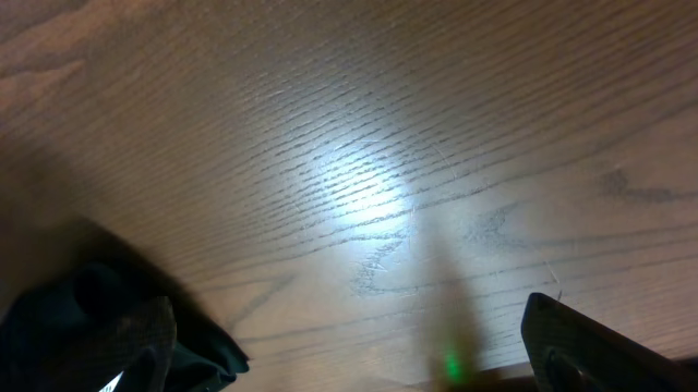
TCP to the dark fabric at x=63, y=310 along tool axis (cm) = 12.9
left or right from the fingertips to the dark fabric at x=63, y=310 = left
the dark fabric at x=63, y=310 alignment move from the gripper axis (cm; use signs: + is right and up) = [-21.2, -11.8]
